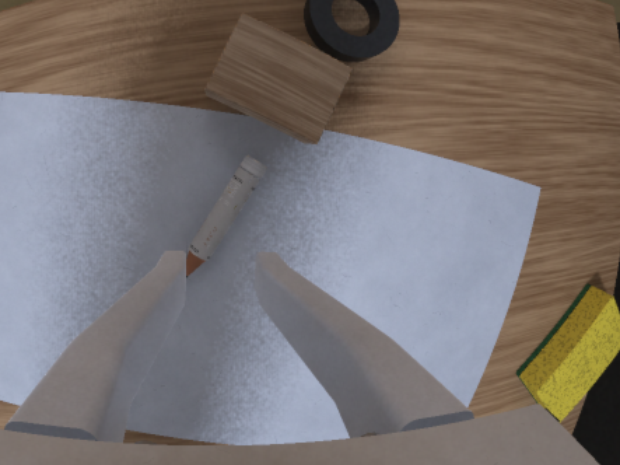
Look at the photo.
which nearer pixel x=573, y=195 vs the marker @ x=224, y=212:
The marker @ x=224, y=212.
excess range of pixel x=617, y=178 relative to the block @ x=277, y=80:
12.2 centimetres.
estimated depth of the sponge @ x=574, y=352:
32.1 centimetres.
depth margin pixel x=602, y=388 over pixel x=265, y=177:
21.7 centimetres.
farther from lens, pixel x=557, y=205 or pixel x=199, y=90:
Pixel x=557, y=205.
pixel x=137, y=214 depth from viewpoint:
25.4 centimetres.
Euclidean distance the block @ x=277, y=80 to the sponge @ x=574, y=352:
33.7 centimetres.
